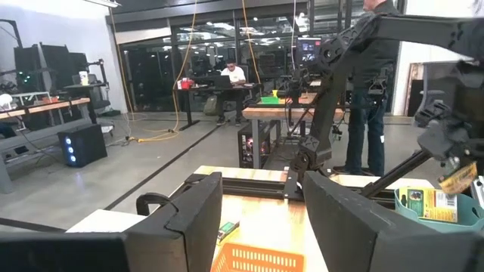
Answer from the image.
[INFO] the orange tray seen at [239, 257] alignment move from the gripper axis: Left by 19 mm, down by 312 mm
